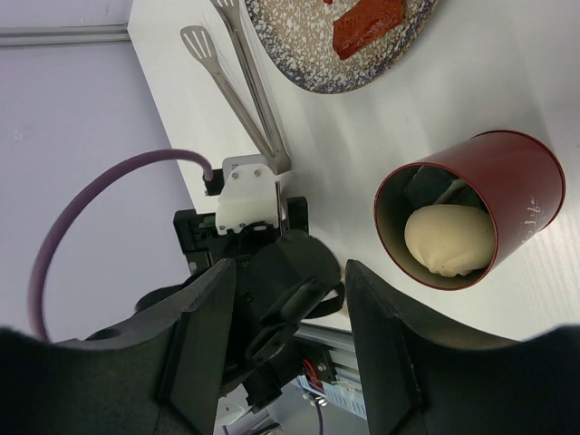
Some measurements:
hand lateral shift for the pale ball at (450,239) = 0.096 metres right
forward distance from the gripper tips along the tool axis to the pale ball at (450,239) = 0.047 metres
